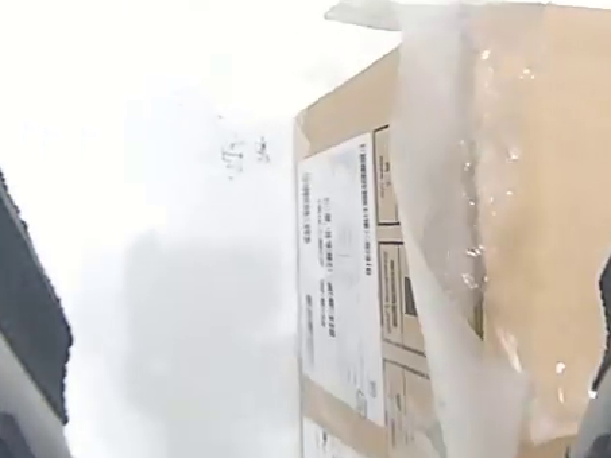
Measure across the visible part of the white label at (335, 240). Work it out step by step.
Physical size ≈ 9.8 cm
Edges: (331, 147), (343, 400)
Apparent size = sqrt((343 - 331)^2 + (400 - 147)^2) = 253 px
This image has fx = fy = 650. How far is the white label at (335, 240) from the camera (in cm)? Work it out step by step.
Depth = focal length * physical size / apparent size = 650 * 9.8 / 253 = 25.2 cm
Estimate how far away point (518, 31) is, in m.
0.174
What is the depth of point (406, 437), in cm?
19.6
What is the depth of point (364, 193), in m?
0.228
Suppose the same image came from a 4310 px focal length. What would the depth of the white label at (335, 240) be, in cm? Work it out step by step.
Depth = focal length * physical size / apparent size = 4310 * 9.8 / 253 = 166.9 cm
